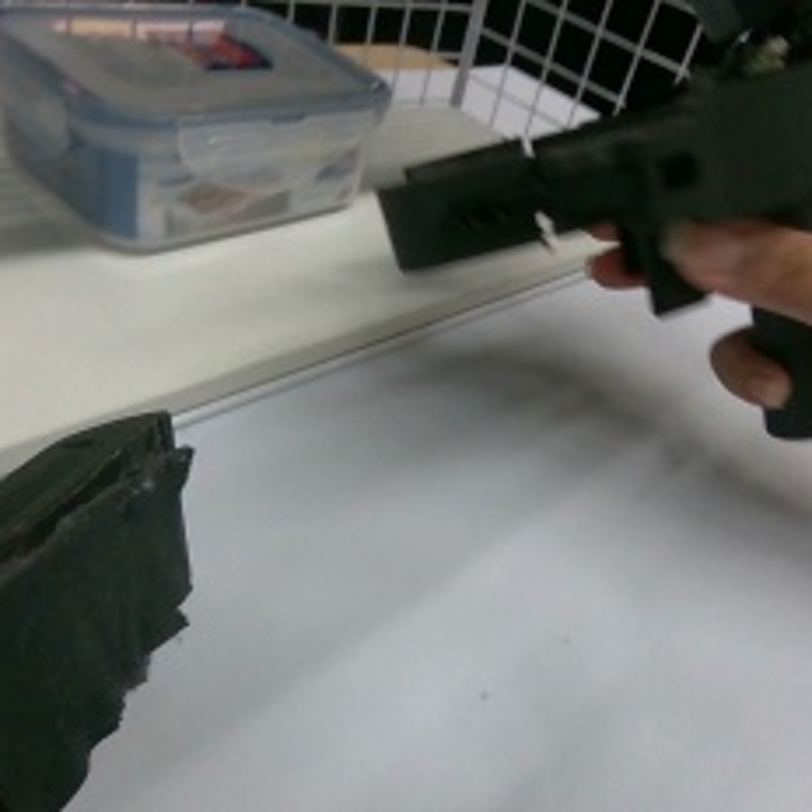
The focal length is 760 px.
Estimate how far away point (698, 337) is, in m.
0.356
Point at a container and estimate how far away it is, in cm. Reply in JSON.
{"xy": [173, 113], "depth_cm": 22.5}
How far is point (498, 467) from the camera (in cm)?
24.8
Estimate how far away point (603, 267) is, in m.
0.252
